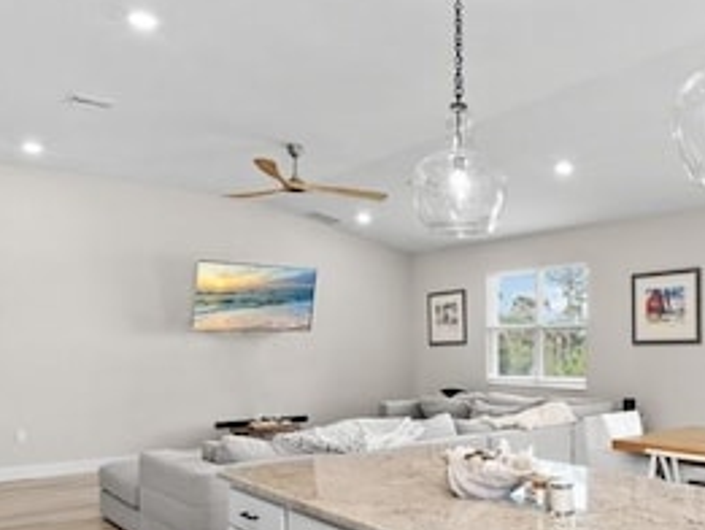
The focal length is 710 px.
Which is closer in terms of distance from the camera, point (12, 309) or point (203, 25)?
point (203, 25)

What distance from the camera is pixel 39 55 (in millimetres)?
5059

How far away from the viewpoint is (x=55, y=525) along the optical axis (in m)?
5.62

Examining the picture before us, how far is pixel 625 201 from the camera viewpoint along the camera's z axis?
21.1ft

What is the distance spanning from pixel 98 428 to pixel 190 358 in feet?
3.72

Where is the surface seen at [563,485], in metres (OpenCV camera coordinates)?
(0.60, 0.63, 1.90)

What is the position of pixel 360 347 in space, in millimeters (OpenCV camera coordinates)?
(175, 1105, 9476)

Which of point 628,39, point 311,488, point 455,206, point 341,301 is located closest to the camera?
point 311,488

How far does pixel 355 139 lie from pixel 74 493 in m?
3.94

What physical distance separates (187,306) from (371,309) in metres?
2.31

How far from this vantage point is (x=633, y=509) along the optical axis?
1.88m

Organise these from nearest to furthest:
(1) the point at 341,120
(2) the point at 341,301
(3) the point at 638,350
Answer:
(1) the point at 341,120 < (3) the point at 638,350 < (2) the point at 341,301

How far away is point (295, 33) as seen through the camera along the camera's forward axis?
4272mm

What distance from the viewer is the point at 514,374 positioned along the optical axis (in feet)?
27.3

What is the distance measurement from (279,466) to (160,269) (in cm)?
564

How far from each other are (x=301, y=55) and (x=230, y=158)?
2661 millimetres

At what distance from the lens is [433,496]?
220 centimetres

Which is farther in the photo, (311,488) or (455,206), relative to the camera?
(455,206)

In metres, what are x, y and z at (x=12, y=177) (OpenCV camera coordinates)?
(-3.00, -0.73, 7.83)

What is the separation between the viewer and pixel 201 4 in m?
4.09

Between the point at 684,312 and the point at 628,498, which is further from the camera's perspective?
the point at 684,312

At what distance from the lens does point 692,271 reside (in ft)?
20.1

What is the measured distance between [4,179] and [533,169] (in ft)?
16.2
